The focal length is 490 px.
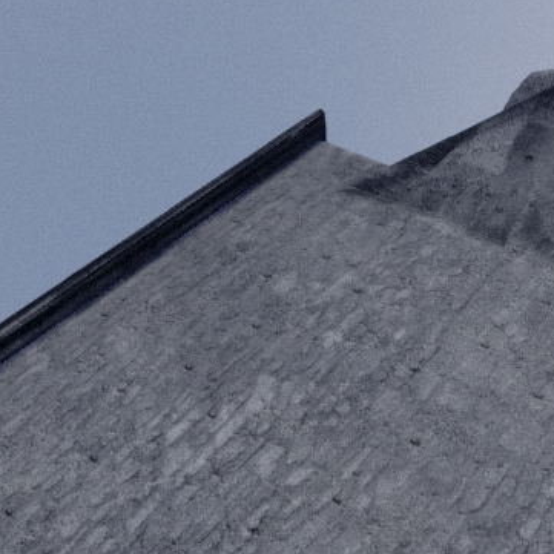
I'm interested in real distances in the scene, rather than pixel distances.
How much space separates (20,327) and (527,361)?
4.16m

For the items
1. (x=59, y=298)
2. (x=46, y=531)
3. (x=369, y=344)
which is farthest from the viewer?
(x=59, y=298)

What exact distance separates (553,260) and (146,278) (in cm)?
360

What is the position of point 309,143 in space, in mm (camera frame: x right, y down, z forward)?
(373, -1477, 6011)

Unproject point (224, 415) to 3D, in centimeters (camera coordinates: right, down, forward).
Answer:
(-39, 104, 352)

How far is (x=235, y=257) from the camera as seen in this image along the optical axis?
4.81 metres

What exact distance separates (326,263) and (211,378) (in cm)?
152

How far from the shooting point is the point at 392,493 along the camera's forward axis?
2902mm

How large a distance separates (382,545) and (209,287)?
2689mm

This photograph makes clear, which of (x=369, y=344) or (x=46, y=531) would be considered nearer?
(x=46, y=531)

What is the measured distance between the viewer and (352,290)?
4236mm

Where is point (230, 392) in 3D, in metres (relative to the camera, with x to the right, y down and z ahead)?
(-0.35, 0.90, 3.67)

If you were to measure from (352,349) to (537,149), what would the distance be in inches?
90.9

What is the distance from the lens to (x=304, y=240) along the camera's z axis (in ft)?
15.8

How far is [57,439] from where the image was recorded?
3605 millimetres

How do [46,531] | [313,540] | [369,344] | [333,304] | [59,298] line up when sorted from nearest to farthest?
1. [313,540]
2. [46,531]
3. [369,344]
4. [333,304]
5. [59,298]

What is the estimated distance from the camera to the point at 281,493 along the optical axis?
9.89ft

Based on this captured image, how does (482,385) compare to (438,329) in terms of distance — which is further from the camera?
(438,329)

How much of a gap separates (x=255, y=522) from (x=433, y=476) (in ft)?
3.84

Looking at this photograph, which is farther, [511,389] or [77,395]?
[77,395]

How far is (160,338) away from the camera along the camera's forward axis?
419 centimetres

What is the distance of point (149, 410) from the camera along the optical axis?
3.66m

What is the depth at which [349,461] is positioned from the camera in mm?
3105
